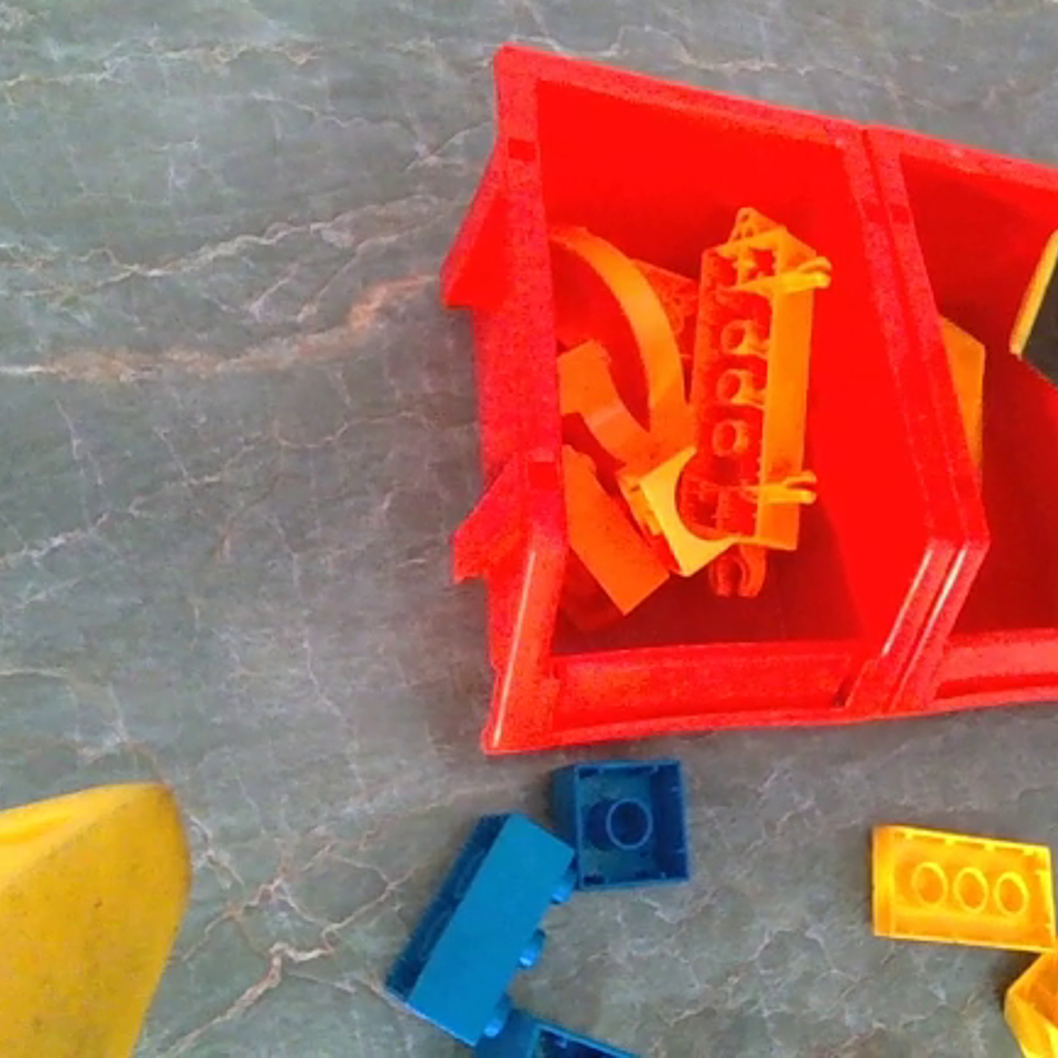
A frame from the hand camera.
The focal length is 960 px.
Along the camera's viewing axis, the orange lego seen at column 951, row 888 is 29.9 cm out.
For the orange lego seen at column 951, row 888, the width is 3.1 cm.
